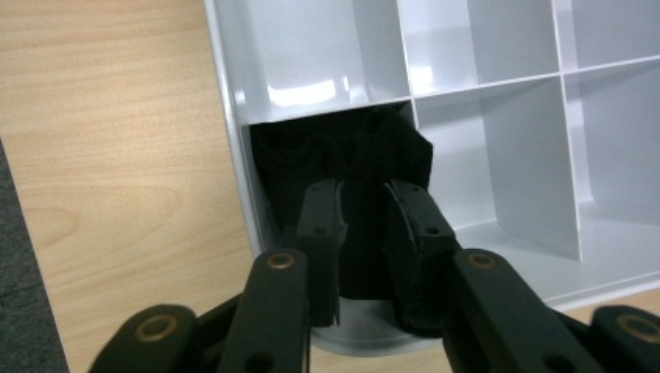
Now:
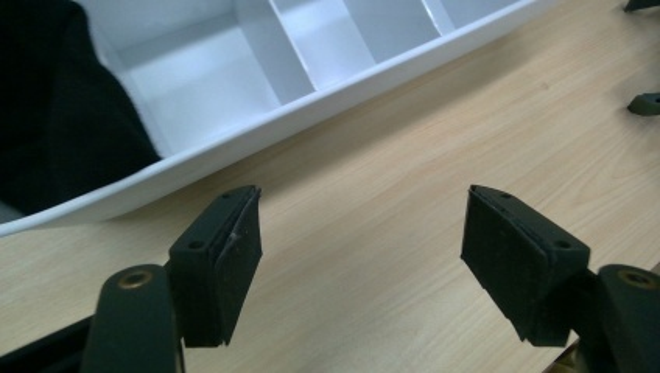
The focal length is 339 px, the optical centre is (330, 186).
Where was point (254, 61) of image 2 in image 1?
[484, 154]
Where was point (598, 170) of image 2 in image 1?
out of view
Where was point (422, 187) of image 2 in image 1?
hidden
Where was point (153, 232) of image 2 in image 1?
hidden
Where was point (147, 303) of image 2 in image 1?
on the gripper
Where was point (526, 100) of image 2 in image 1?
out of view
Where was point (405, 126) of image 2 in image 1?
hidden
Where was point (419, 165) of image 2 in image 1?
hidden
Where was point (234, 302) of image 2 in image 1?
on the gripper
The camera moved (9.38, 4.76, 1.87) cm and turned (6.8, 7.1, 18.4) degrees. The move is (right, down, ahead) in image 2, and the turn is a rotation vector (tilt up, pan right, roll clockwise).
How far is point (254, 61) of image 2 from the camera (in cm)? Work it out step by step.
In image 1: (484, 154)
Lens distortion: small
Corrected for the turn = (484, 154) rotated by (-6.8, -7.1, -18.4) degrees = (424, 156)
Disparity in x = 424 − 254 = 170 px
Pixels from centre = 424 − 330 = 94 px
Depth = (focal length × move right − pixels from centre × move ahead) / disparity = (339 × 9.38 − 94 × 1.87) / 170 = (3179.82 − 175.78) / 170 = 3004.04 / 170 = 17.7 cm
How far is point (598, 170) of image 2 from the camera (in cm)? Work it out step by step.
In image 1: out of view, so can't triangulate
Depth ≈ 23.8 cm
